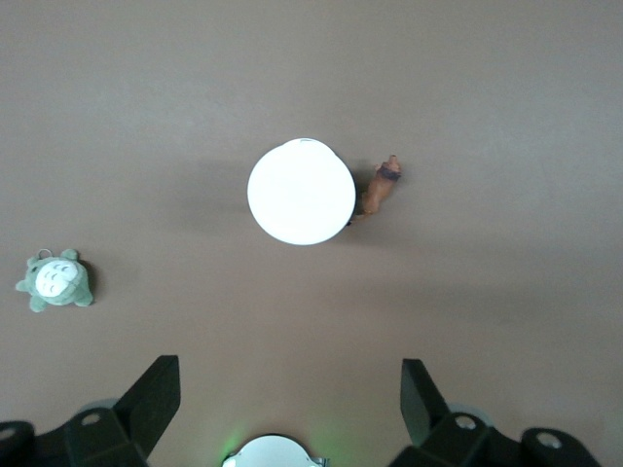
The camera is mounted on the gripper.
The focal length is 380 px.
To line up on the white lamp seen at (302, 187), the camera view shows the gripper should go up.
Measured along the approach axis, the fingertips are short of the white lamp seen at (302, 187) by 254 millimetres.
